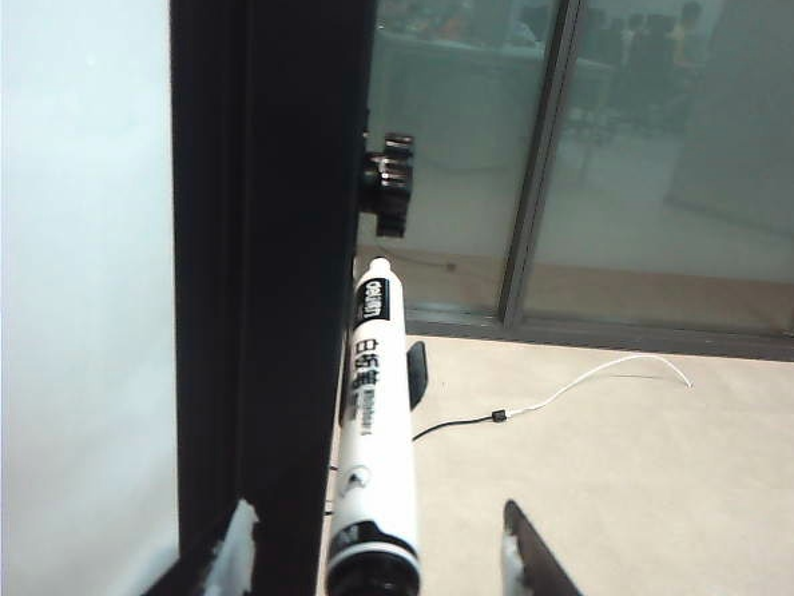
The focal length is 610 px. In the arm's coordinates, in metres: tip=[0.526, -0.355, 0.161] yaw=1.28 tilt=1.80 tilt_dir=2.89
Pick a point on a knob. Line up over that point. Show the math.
Knob: at (388, 182)
Spot straight below the gripper: (376, 526)
Error right in the image ≈ -0.007 m
Error up in the image ≈ 0.039 m
Image right, in the arm's axes = (cos(yaw), sin(yaw)) = (cos(1.28), sin(1.28)) = (0.287, 0.958)
Image up, in the arm's axes = (-sin(yaw), cos(yaw)) = (-0.958, 0.287)
Move = error right * image right + error up * image up = -0.007 * (0.287, 0.958) + 0.039 * (-0.958, 0.287) = (-0.039, 0.004) m
Target = tip + move = (0.526, -0.355) + (-0.039, 0.004) = (0.487, -0.351) m
Length of the move = sqrt((-0.039)^2 + 0.004^2) = 0.039 m
Lined up to begin with (within 0.02 m)? 0.039 >= 0.02, so no
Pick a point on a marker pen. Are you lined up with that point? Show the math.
Marker pen: at (374, 410)
Spot straight below the gripper: (376, 526)
Error right in the image ≈ -0.003 m
Error up in the image ≈ 0.028 m
Image right, in the arm's axes = (cos(yaw), sin(yaw)) = (cos(1.28), sin(1.28)) = (0.287, 0.958)
Image up, in the arm's axes = (-sin(yaw), cos(yaw)) = (-0.958, 0.287)
Move = error right * image right + error up * image up = -0.003 * (0.287, 0.958) + 0.028 * (-0.958, 0.287) = (-0.028, 0.005) m
Target = tip + move = (0.526, -0.355) + (-0.028, 0.005) = (0.498, -0.350) m
Length of the move = sqrt((-0.028)^2 + 0.005^2) = 0.028 m
Lined up (within 0.02 m)? 0.028 >= 0.02, so no
